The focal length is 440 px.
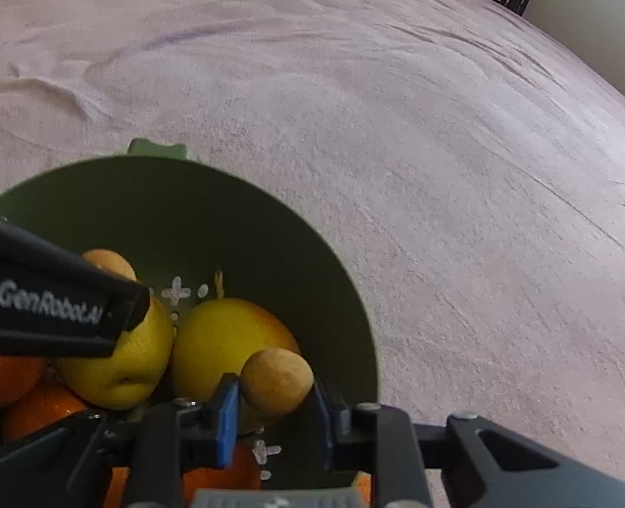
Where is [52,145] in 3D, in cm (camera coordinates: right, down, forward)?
(-20.4, -9.0, 30.2)

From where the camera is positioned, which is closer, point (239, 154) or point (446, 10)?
point (239, 154)

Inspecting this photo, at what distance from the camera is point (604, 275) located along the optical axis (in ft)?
1.291

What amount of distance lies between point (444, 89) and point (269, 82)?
9.97 inches

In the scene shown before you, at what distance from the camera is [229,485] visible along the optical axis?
152 mm

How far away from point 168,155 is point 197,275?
0.073m

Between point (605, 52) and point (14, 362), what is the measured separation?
220.1 cm

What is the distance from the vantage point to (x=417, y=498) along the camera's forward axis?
0.197 feet

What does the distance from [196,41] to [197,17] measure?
8.0 centimetres

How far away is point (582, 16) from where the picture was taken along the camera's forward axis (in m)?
1.496

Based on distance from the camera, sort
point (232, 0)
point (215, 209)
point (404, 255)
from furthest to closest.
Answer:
point (232, 0) → point (404, 255) → point (215, 209)

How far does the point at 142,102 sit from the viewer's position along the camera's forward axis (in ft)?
1.195

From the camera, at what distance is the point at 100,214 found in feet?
0.690

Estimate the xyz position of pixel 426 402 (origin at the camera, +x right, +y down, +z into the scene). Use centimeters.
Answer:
(7.0, 8.9, 25.2)

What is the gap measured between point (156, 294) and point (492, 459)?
0.215 meters

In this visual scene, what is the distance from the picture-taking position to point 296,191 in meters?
0.337

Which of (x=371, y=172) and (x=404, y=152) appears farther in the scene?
(x=404, y=152)

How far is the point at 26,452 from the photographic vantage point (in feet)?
0.205

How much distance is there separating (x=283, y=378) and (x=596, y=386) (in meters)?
0.298

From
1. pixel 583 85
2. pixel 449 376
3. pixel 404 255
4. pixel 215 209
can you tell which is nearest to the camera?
pixel 215 209

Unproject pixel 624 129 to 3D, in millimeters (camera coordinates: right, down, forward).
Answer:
(697, -284, 777)

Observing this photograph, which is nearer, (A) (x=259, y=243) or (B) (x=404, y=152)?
(A) (x=259, y=243)

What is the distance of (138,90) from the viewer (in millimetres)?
373
